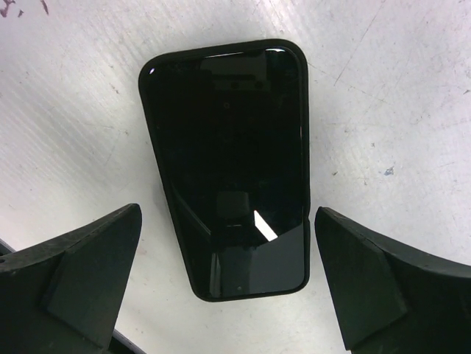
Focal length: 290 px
Is the black phone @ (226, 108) inside 3.2 centimetres of the manipulator's finger tips? Write 1 for yes and 0 for no.
0

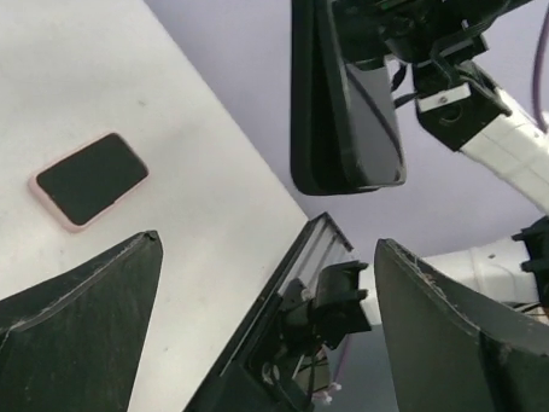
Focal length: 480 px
Is the pink case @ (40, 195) inside 31 centimetres of the manipulator's finger tips? Write 1 for yes and 0 for no.
0

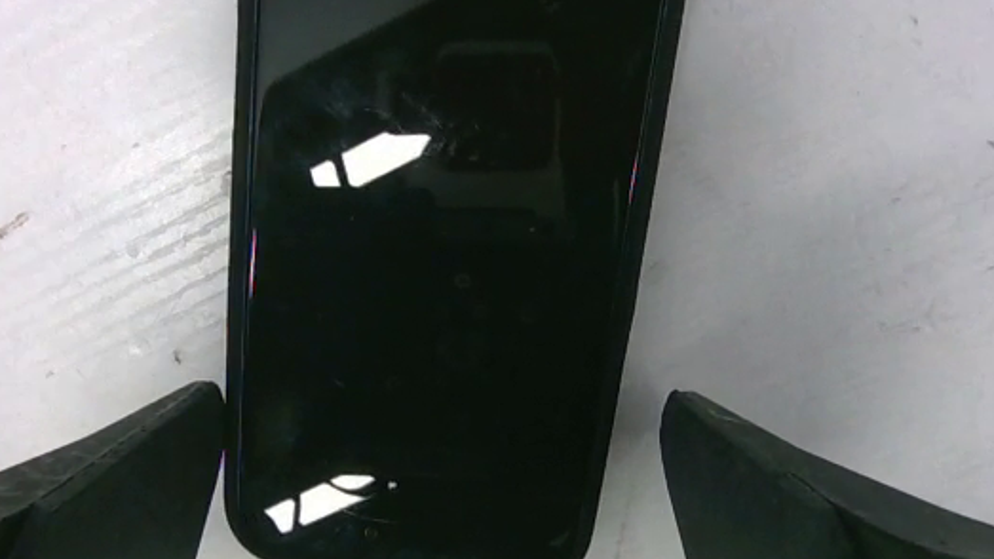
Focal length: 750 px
Is the black phone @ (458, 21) inside 10 centimetres of the manipulator's finger tips? Write 1 for yes and 0 for no.
1

